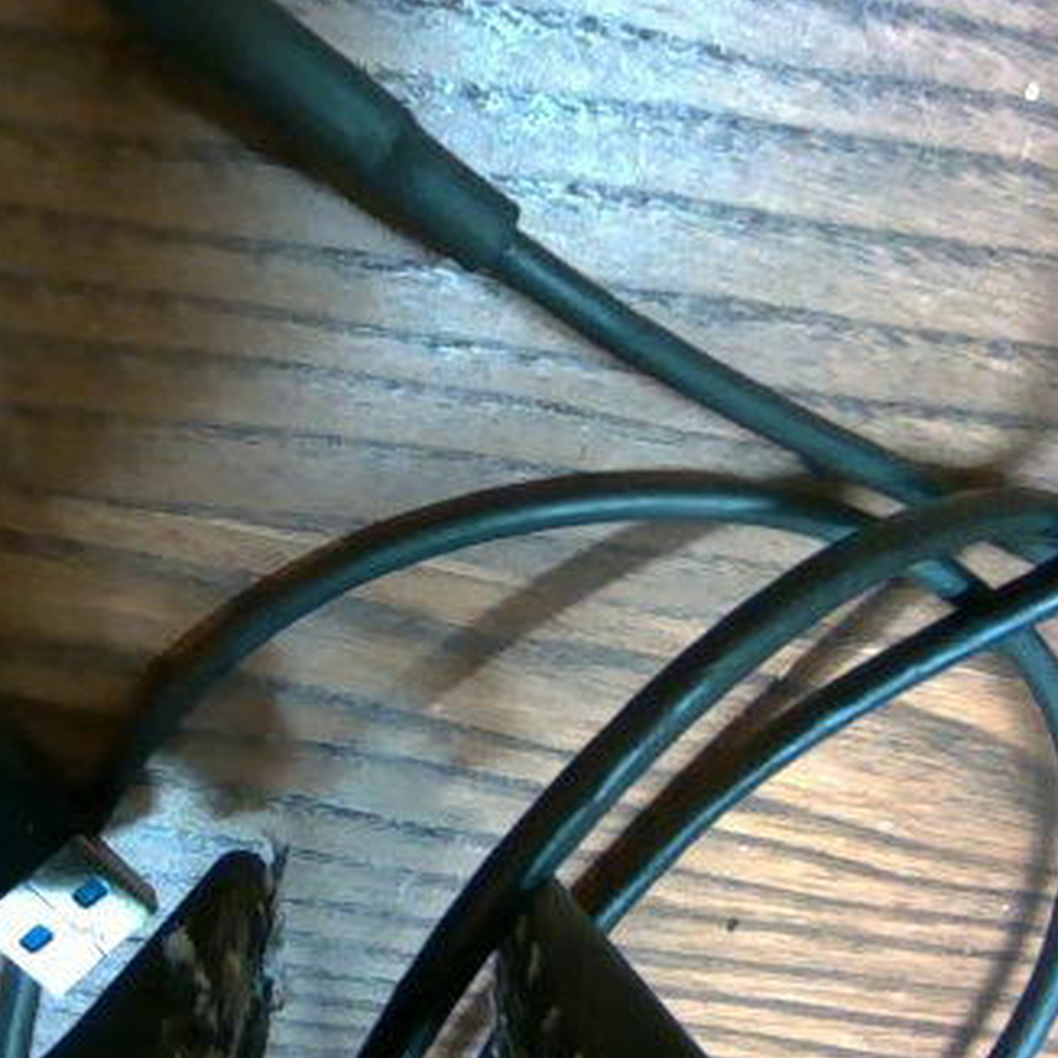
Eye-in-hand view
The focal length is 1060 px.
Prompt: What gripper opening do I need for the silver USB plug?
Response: 1.3 centimetres.

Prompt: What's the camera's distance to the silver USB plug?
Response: 9.4 centimetres.

